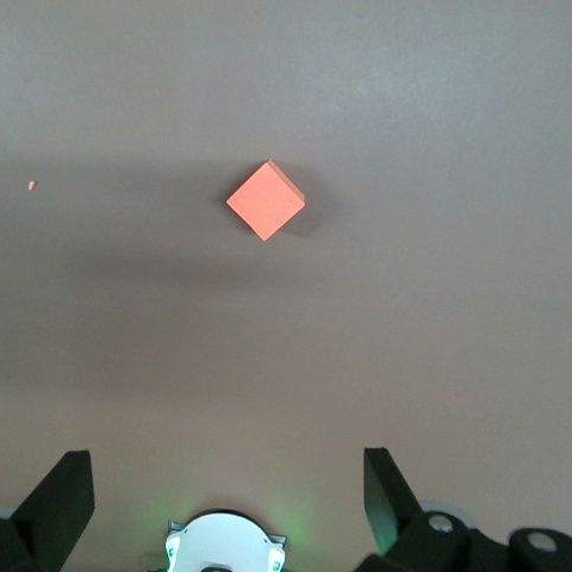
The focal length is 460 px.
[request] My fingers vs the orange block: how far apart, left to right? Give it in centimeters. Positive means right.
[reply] 2.4
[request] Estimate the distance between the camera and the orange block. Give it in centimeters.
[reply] 48.4
